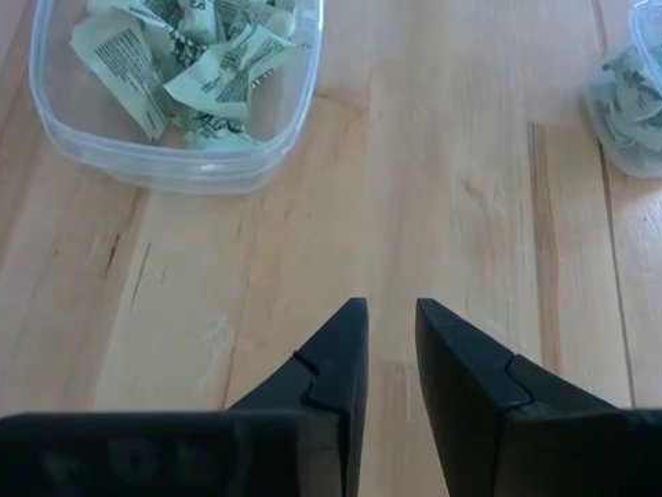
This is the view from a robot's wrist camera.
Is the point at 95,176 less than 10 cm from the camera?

No

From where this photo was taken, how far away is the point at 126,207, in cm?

18.9 cm

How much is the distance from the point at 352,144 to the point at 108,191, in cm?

10.8 cm

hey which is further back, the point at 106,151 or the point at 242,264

The point at 242,264

